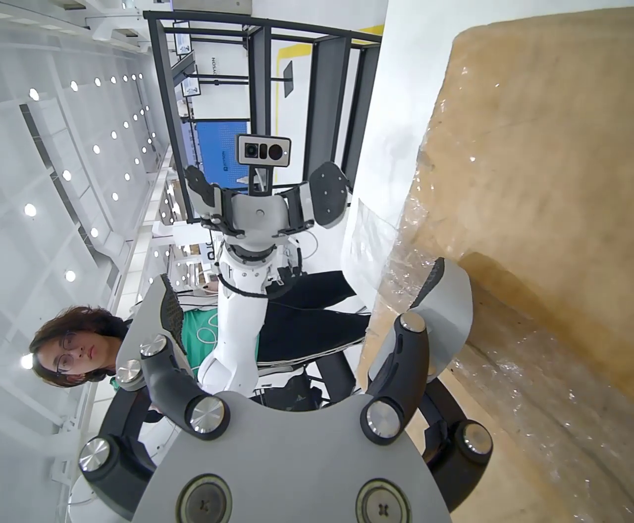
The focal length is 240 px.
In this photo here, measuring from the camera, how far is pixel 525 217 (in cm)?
7.1

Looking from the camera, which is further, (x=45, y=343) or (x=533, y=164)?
(x=45, y=343)

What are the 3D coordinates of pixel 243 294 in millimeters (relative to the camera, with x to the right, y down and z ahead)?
(-88, 57, 337)

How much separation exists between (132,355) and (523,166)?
141mm

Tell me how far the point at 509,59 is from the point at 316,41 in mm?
1464

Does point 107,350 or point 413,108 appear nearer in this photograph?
point 413,108

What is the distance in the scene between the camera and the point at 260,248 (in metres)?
0.28

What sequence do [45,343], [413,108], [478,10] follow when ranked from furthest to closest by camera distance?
1. [45,343]
2. [413,108]
3. [478,10]

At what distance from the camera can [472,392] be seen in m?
0.10

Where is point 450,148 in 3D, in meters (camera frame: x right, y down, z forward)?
(0.058, -0.042, 0.091)

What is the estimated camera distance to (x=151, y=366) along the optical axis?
0.07 metres

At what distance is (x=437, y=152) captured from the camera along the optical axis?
97 millimetres

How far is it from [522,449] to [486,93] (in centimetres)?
13.0

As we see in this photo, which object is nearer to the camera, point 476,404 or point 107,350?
point 476,404

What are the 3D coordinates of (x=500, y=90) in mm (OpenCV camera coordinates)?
(63, -52, 70)

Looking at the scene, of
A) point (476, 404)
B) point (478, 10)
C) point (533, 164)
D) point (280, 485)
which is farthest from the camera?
point (478, 10)

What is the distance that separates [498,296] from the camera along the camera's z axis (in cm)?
8.3

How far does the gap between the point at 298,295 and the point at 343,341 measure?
251 mm

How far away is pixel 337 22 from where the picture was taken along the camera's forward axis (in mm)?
1488

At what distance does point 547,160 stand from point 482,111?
2.8 cm

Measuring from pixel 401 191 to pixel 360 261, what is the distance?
0.514ft

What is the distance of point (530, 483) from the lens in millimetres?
77

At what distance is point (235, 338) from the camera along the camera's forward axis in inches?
16.95
